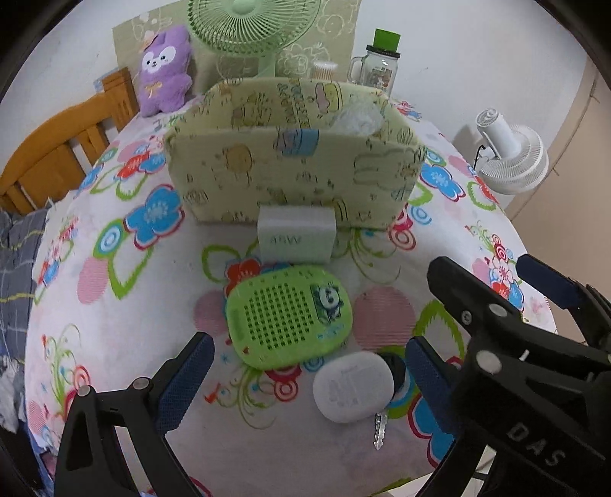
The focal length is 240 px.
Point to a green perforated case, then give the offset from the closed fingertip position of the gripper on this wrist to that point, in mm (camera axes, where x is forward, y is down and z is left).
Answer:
[286, 317], offset (35, 1, 15)

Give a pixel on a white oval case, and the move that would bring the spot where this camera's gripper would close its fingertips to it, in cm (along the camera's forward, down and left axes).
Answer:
(353, 386), offset (0.4, 4.1, -2.9)

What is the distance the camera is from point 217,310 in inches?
6.78

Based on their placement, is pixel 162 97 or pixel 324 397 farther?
pixel 162 97

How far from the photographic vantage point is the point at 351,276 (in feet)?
0.646

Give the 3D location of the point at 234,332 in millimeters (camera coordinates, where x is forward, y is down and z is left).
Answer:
(158, 46, 53)

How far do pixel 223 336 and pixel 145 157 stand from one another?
316 mm

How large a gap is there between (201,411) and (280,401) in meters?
0.059

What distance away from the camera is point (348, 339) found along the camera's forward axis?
0.169 m

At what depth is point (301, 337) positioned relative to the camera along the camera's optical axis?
0.160 meters

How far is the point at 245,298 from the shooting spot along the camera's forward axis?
171 millimetres

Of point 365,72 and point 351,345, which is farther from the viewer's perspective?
point 365,72

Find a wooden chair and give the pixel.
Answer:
(65, 145)

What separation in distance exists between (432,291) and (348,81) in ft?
2.028

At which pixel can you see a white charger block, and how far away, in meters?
(296, 239), 0.168 meters

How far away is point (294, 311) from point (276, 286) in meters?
0.024

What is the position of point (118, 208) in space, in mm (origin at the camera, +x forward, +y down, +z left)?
(218, -74, 241)

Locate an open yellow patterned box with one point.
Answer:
(290,168)

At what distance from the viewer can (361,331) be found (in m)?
0.173

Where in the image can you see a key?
(379, 430)

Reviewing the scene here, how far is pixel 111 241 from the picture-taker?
195 mm

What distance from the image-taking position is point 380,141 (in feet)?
0.445

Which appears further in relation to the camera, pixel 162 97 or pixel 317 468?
pixel 162 97
